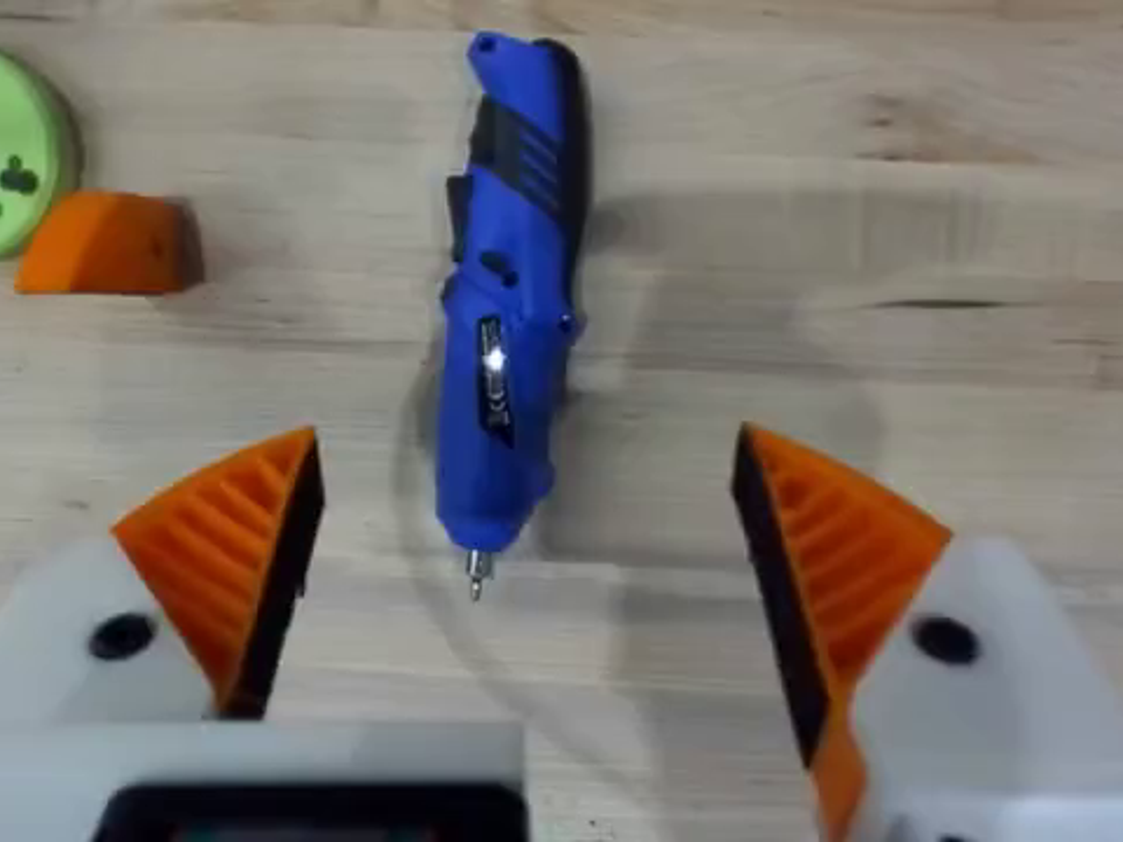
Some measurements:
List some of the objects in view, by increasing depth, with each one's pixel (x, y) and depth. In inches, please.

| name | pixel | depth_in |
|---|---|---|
| orange plastic block | [90, 242] | 11.8 |
| blue electric screwdriver | [520, 204] | 12.8 |

